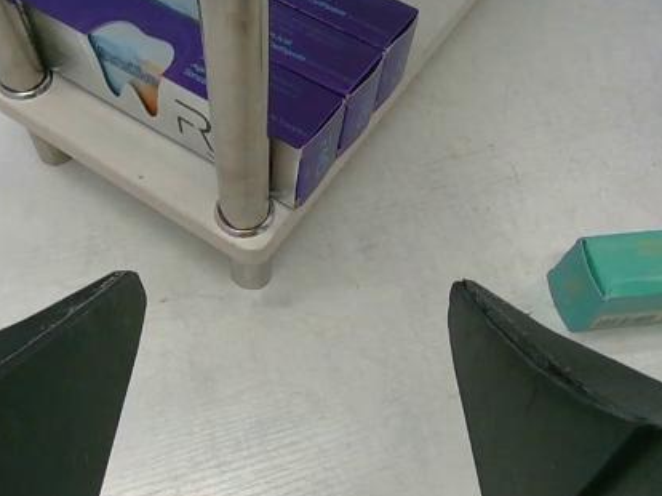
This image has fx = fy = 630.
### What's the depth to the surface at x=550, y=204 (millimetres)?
Somewhere near 418 millimetres.

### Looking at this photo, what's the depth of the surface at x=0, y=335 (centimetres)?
I'd say 10.0 centimetres.

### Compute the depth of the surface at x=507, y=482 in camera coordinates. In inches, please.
The surface at x=507, y=482 sits about 4.4 inches away.

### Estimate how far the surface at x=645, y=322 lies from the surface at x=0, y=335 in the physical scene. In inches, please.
~14.2 inches

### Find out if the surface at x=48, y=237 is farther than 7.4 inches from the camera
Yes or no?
Yes

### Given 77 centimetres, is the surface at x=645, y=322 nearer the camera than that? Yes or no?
Yes

